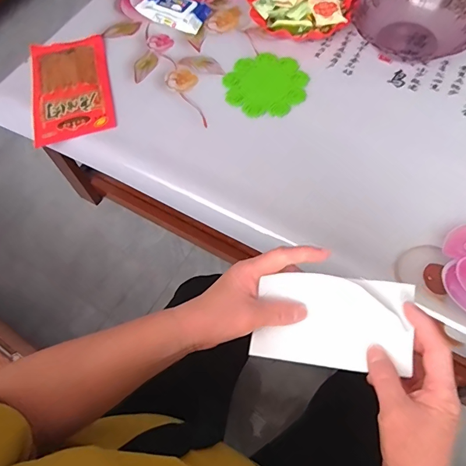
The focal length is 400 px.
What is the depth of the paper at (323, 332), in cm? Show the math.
Edge pixels: (252, 333), (413, 352)
True size ≈ 14.9 cm
Size in the image = √((413 - 252)² + (352 - 333)²) = 162 px
Depth = focal length · true size / size in the image = 400 · 14.9 / 162 = 36.8 cm
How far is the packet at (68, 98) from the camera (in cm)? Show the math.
Edge pixels: (55, 43), (69, 139)
True size ≈ 20.3 cm
Size in the image = √((69 - 55)² + (139 - 43)²) = 97 px
Depth = focal length · true size / size in the image = 400 · 20.3 / 97 = 83.7 cm
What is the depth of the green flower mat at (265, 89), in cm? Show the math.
Edge pixels: (221, 80), (309, 80)
True size ≈ 17.7 cm
Size in the image = 309 - 221 = 88 px
Depth = focal length · true size / size in the image = 400 · 17.7 / 88 = 80.5 cm
